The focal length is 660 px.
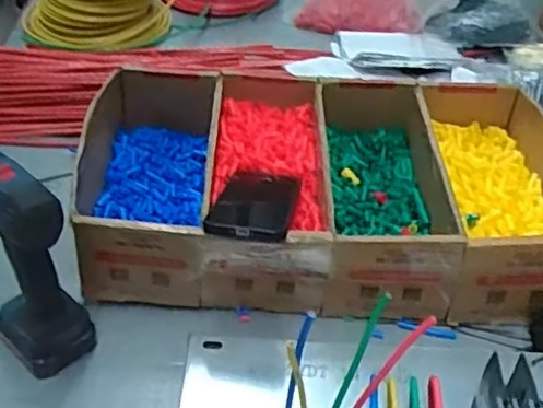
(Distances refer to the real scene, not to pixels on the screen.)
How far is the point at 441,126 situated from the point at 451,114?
0.067ft

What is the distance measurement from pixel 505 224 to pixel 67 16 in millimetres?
831

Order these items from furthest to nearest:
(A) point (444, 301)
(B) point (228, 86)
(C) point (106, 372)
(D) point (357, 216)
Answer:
(B) point (228, 86) > (D) point (357, 216) > (A) point (444, 301) > (C) point (106, 372)

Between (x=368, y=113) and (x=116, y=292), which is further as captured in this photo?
(x=368, y=113)

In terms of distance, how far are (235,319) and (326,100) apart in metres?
0.323

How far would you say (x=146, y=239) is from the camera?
24.77 inches

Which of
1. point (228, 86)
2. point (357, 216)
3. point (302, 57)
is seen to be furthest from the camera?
point (302, 57)

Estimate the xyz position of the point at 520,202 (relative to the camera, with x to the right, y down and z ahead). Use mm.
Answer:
(281, 0, 782)

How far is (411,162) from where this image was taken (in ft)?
2.790

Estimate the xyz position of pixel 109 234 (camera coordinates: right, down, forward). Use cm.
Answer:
(-15.9, 3.0, 63.8)

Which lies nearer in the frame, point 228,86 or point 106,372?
point 106,372

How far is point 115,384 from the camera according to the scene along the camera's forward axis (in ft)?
2.009

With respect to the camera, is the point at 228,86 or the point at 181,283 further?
the point at 228,86

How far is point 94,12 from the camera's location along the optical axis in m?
1.185

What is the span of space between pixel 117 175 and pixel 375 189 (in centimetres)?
31.4

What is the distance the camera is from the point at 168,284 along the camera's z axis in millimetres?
676

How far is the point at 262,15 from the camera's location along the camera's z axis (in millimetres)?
1343

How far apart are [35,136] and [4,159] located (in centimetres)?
44.1

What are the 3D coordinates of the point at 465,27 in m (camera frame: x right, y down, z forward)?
(0.345, -0.313, 1.244)

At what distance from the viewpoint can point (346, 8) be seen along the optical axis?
1247 mm

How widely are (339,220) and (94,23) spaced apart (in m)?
0.668

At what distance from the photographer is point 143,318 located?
2.210ft

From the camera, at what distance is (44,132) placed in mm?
984
